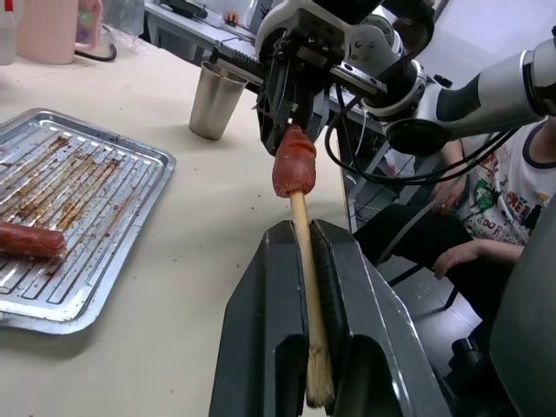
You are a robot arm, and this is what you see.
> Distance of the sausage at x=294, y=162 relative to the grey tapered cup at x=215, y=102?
approximately 322 millimeters
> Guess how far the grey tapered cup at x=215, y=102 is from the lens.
approximately 415 millimeters
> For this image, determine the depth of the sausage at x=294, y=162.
approximately 125 millimeters
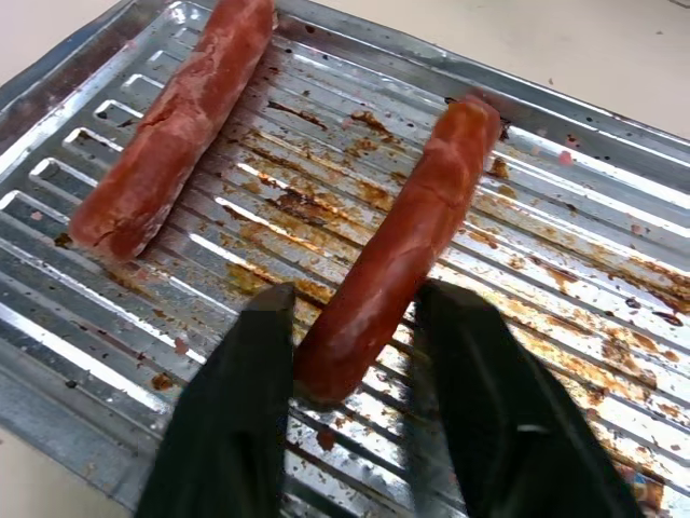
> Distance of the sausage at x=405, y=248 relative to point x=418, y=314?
approximately 17 millimeters
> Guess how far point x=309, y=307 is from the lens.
approximately 105 millimeters
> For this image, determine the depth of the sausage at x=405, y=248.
approximately 100 millimeters
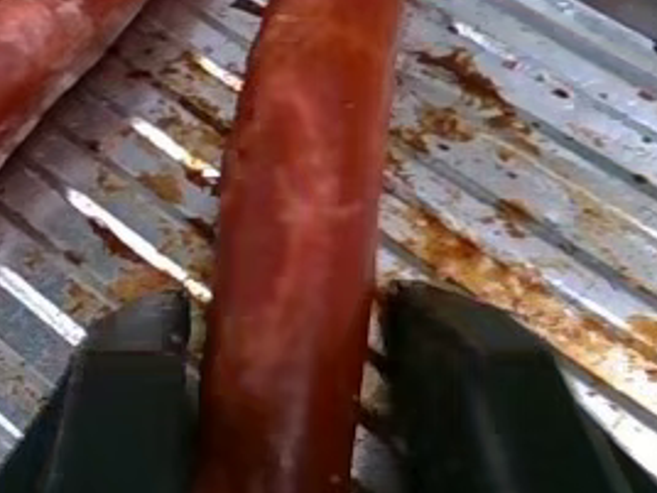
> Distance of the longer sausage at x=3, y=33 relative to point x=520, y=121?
approximately 63 millimeters
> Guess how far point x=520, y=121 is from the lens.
approximately 124 millimeters
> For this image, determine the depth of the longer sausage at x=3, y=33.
approximately 104 millimeters
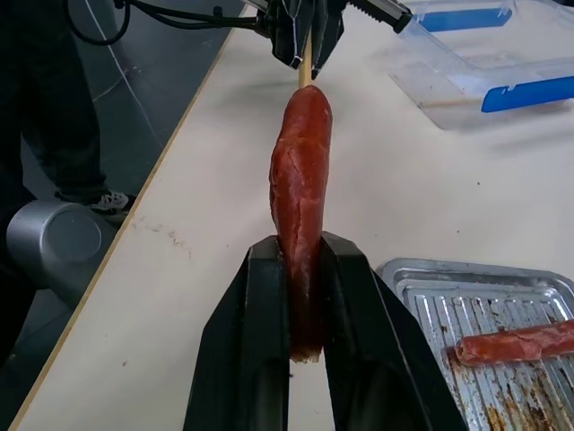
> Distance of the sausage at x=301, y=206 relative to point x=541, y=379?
approximately 206 millimeters
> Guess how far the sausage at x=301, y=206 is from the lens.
approximately 86 millimeters
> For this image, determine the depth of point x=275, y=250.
approximately 81 millimeters
